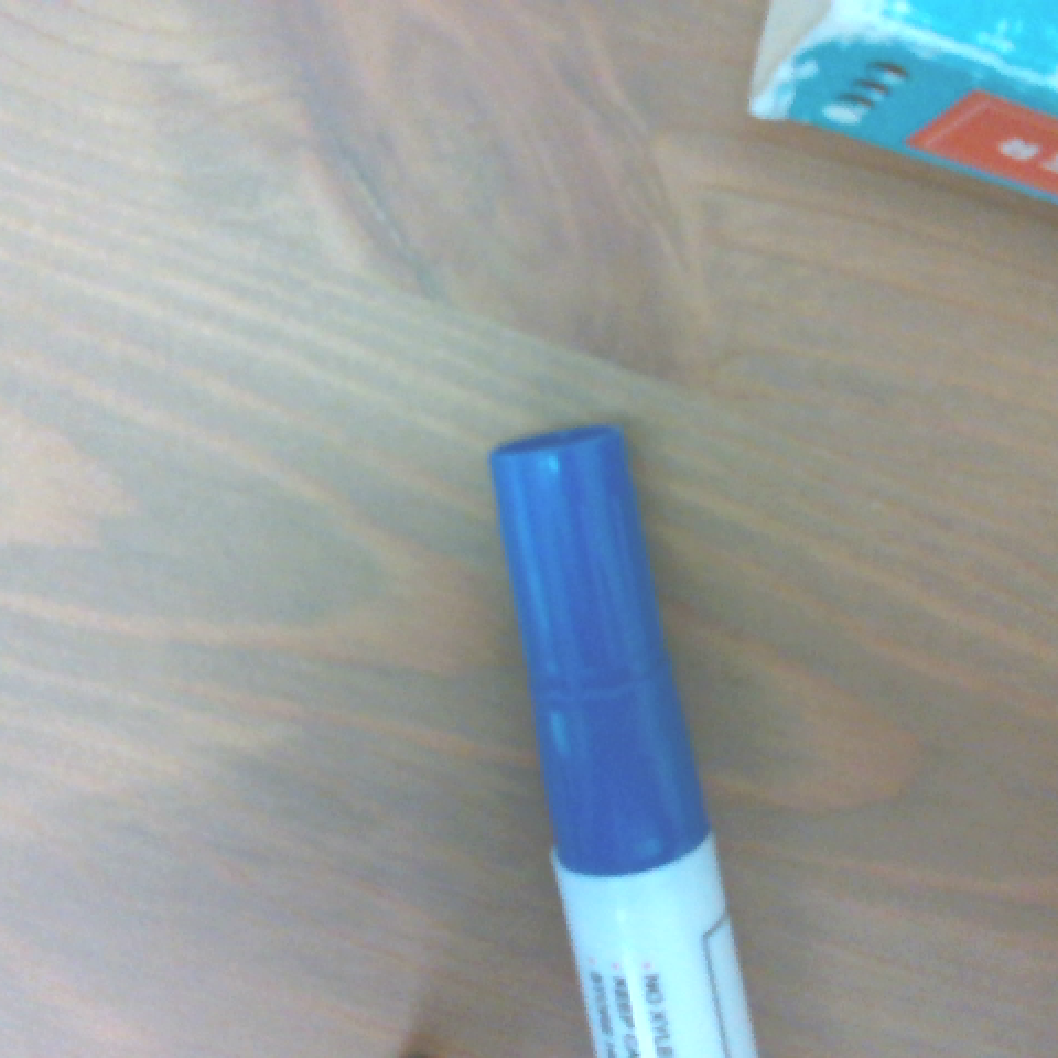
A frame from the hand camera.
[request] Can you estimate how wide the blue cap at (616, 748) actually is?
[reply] Somewhere near 1.3 cm.
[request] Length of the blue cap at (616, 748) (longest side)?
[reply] I'd put the blue cap at (616, 748) at 4.1 cm.
